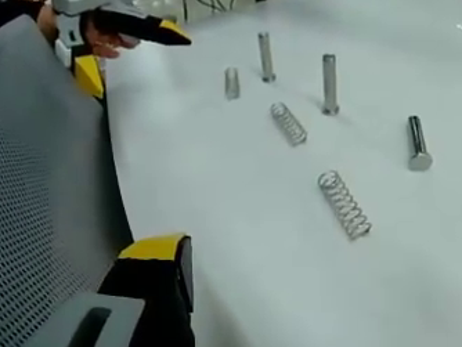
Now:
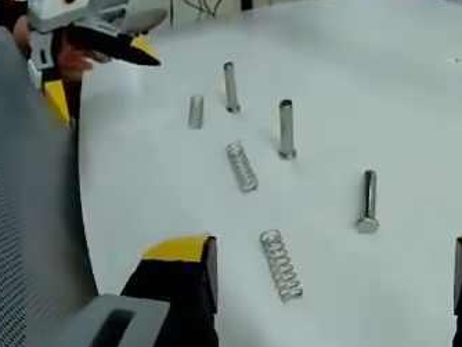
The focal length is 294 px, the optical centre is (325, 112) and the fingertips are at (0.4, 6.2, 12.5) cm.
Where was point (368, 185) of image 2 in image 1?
[415, 127]
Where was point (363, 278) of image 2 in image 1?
[425, 210]
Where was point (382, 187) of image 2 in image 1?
[427, 130]
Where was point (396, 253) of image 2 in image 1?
[449, 190]
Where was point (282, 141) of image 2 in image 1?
[326, 97]
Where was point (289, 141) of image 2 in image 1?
[332, 97]
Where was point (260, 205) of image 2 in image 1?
[312, 154]
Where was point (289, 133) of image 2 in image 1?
[332, 88]
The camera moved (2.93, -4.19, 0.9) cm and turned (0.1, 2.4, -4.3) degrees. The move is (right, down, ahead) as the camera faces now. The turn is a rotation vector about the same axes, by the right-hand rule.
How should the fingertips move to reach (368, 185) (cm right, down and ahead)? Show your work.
Same point in image 1: (415, 127)
Lens distortion: small
With the camera's turn undone = (415, 127) rotated by (-0.1, -2.4, 4.3) degrees = (400, 134)
Disparity in y = 134 − 185 = -51 px
Pixels from centre = 134 − 112 = 22 px
Depth = (focal length × move down − pixels from centre × move ahead) ÷ disparity = (294 × (-4.19) − 22 × 0.9) ÷ (-51) = (-1231.86 − 19.8) ÷ (-51) = -1251.66 ÷ (-51) = 24.5 cm
Right of the camera ≈ 3.7 cm
Down from the camera ≈ 6.2 cm
From the fingertips = (right, down, depth) − fingertips = (3.7, 6.2, 24.5) − (0.4, 6.2, 12.5) = (3.3, 0.0, 12.0) cm
Between the fingers? no
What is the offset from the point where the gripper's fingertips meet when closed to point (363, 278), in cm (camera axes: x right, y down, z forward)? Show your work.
Same point in image 1: (425, 210)
Lens distortion: too large to triangulate
Depth by eye ≈ 17.8 cm
Right of the camera ≈ 2.6 cm
Down from the camera ≈ 11.4 cm
From the fingertips = (right, down, depth) − fingertips = (2.6, 11.4, 17.8) − (0.4, 6.2, 12.5) = (2.2, 5.2, 5.3) cm
Between the fingers? no
